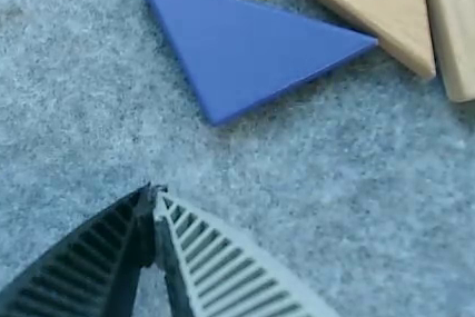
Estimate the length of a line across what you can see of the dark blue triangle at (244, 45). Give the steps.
True span ≈ 3.1 cm
Endpoints: (222, 122), (257, 3)
Apparent span = √((257 − 222)² + (122 − 3)²) = 124 px
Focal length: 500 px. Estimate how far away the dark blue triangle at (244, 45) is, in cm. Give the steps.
Depth = focal length × true span / apparent span = 500 × 3.1 / 124 = 12.5 cm
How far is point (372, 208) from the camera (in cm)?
12.8
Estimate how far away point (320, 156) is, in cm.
13.1
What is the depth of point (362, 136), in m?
0.130
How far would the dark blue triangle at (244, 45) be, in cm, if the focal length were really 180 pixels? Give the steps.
Depth = focal length × true span / apparent span = 180 × 3.1 / 124 = 4.5 cm
